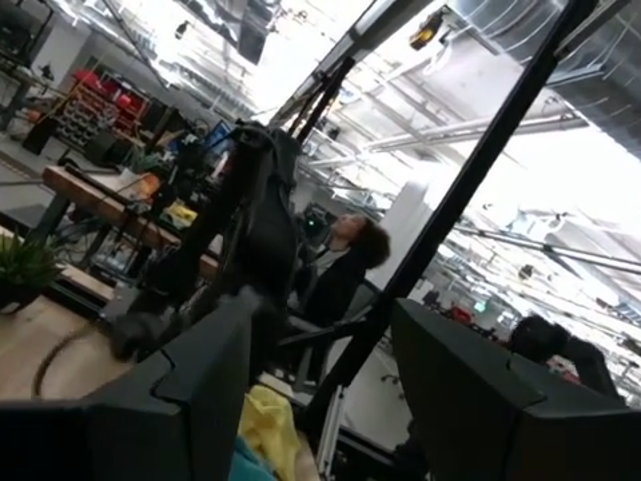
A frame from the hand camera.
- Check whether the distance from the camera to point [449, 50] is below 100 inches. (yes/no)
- no
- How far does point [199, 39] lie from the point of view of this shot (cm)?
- 500.3 centimeters
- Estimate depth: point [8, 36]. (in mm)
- 4248 millimeters
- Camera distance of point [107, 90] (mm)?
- 4820 millimeters
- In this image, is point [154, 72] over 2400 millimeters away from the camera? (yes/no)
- yes
